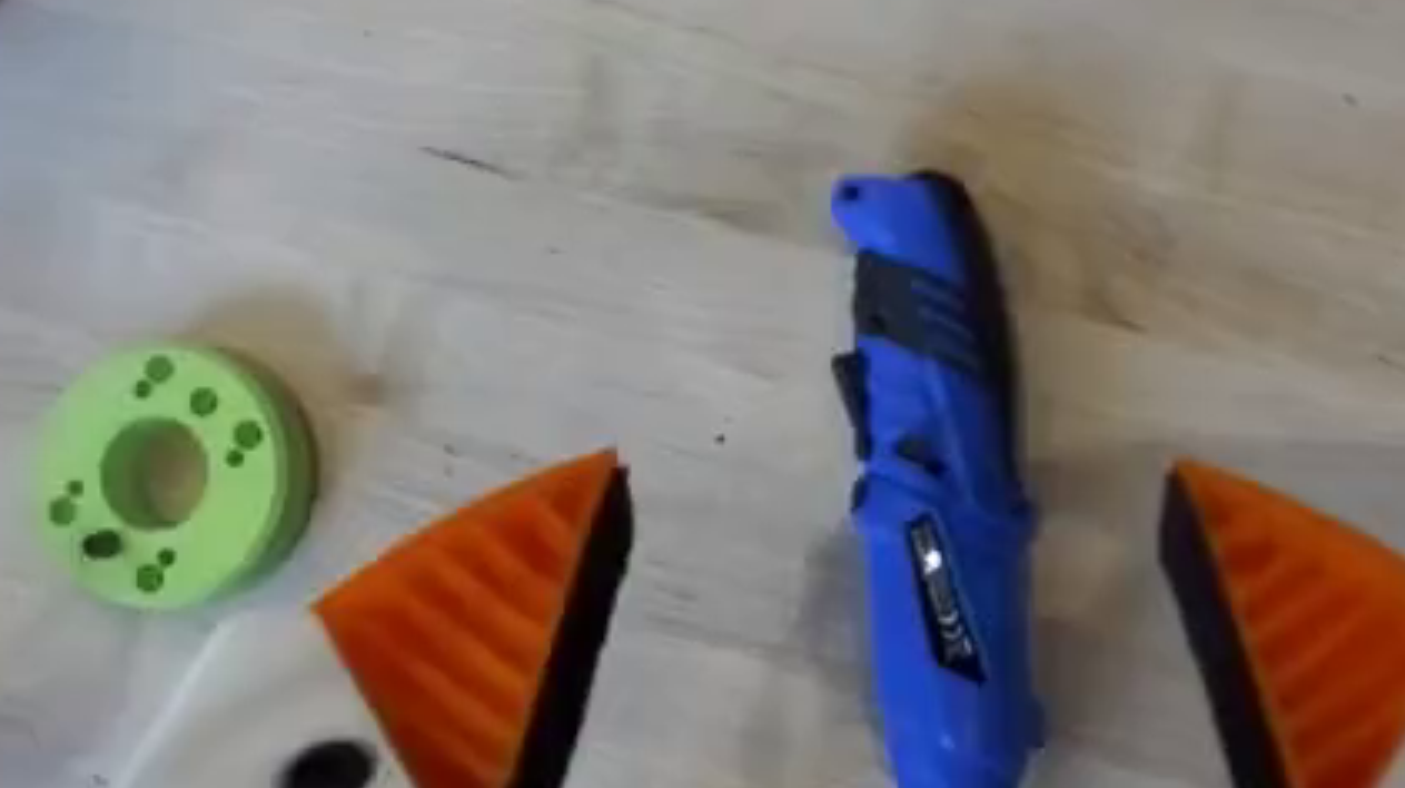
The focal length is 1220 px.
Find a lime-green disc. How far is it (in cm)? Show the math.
Location: (178, 455)
Edges: (38, 477), (315, 477)
Apparent size = 315 - 38 = 277 px
Physical size ≈ 8.9 cm
Depth = focal length · physical size / apparent size = 1220 · 8.9 / 277 = 39.2 cm
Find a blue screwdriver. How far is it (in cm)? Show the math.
Location: (942, 512)
Edges: (865, 549), (1034, 528)
Apparent size = √((1034 - 865)² + (549 - 528)²) = 170 px
Physical size ≈ 5.1 cm
Depth = focal length · physical size / apparent size = 1220 · 5.1 / 170 = 36.6 cm
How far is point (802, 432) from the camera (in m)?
0.406
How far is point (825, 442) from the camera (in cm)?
40.6
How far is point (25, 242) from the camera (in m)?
0.432
